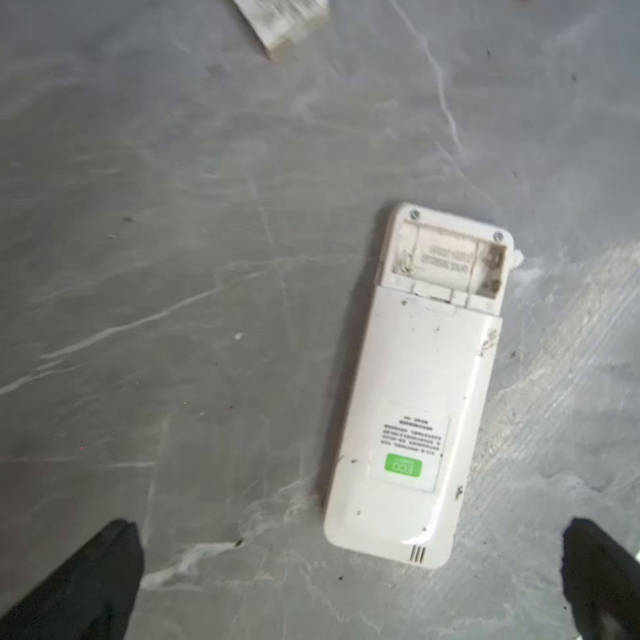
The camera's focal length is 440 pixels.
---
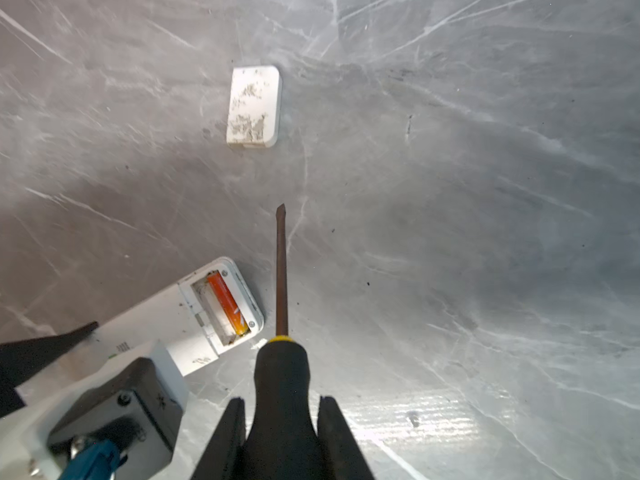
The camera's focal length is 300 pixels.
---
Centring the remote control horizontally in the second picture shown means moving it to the right.
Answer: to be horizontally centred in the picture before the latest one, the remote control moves left.
